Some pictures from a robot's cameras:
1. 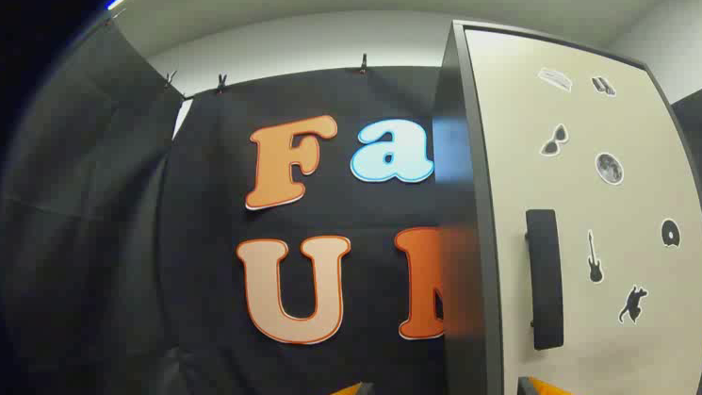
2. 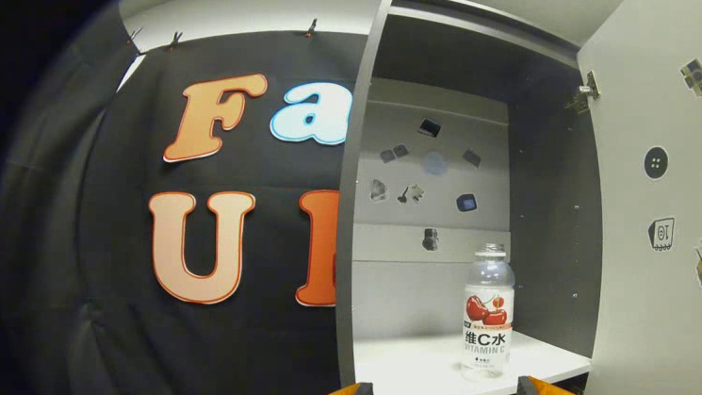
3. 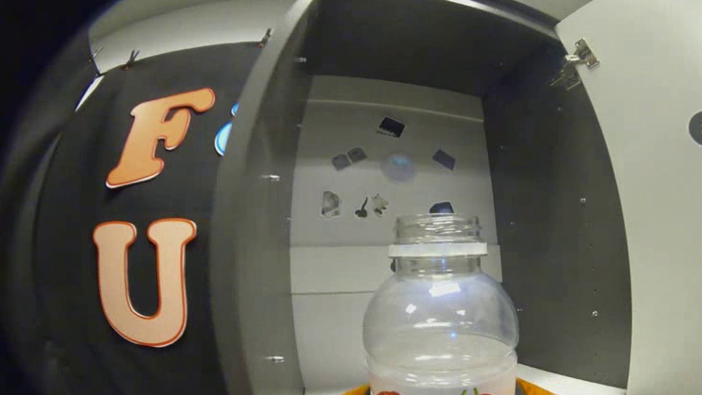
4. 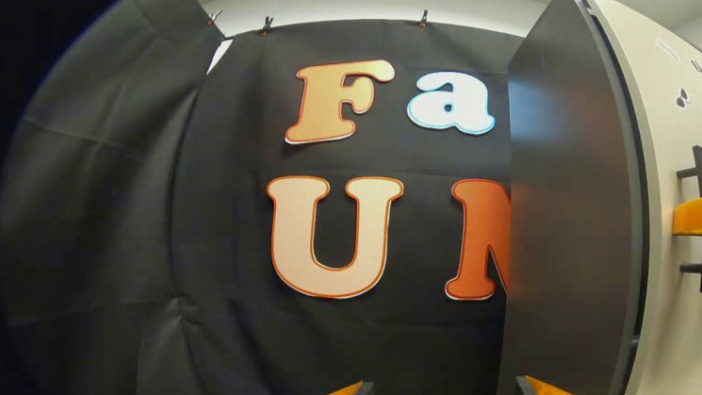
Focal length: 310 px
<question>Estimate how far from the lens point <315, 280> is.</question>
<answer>64.1 cm</answer>
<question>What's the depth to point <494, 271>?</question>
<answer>55.8 cm</answer>
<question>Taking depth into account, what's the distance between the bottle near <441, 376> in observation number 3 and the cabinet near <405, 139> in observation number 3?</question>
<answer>49.9 cm</answer>
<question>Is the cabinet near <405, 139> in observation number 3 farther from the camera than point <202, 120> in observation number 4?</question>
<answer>no</answer>
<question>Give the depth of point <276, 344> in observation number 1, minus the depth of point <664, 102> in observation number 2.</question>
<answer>48.0 cm</answer>
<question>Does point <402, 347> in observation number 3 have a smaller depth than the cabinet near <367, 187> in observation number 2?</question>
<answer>yes</answer>
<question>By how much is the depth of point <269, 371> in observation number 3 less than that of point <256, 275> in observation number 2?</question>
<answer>47.8 cm</answer>
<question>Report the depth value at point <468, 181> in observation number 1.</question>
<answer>31.5 cm</answer>
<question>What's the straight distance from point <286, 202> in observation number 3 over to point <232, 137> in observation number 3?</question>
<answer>23.5 cm</answer>
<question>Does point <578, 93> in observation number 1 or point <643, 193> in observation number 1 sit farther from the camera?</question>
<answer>point <578, 93> in observation number 1</answer>
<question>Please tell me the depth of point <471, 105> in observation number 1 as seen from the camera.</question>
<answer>31.8 cm</answer>
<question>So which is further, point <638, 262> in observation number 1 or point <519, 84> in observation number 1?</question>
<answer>point <519, 84> in observation number 1</answer>
